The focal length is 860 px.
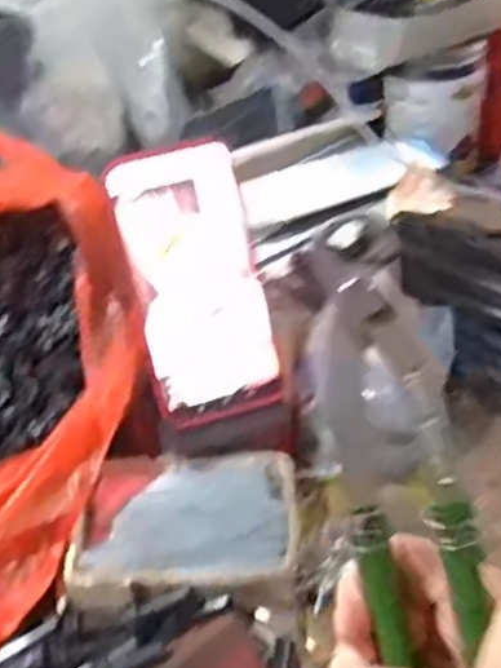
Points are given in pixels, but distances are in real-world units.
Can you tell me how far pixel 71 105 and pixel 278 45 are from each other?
0.214 meters

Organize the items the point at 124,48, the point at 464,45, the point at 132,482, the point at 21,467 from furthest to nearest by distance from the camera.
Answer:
the point at 464,45 > the point at 124,48 > the point at 132,482 > the point at 21,467

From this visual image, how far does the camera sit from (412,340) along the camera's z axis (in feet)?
0.897

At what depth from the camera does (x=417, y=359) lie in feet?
0.897

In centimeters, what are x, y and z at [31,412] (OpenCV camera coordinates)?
(-13.2, 4.7, 51.6)

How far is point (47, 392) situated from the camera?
523mm

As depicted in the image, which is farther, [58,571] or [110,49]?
[110,49]

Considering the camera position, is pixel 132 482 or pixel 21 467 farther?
pixel 132 482

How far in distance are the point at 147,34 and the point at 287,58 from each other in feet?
0.551

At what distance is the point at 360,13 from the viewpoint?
2.487 feet

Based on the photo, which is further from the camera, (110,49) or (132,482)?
(110,49)

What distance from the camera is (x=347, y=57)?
0.779 m

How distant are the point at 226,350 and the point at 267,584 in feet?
0.444

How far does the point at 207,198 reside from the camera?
51.2 cm

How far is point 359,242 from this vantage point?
2.282 feet

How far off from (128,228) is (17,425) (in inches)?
5.33

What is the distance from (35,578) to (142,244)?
19.8 cm

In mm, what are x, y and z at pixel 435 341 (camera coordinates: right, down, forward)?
(121, 4, 575)

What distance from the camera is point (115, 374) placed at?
51.4 centimetres

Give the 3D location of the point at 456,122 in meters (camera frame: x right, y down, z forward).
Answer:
(0.204, -0.211, 0.857)

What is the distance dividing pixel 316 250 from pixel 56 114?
0.240 meters

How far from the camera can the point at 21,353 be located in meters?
0.541

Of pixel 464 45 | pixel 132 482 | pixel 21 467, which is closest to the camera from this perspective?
pixel 21 467
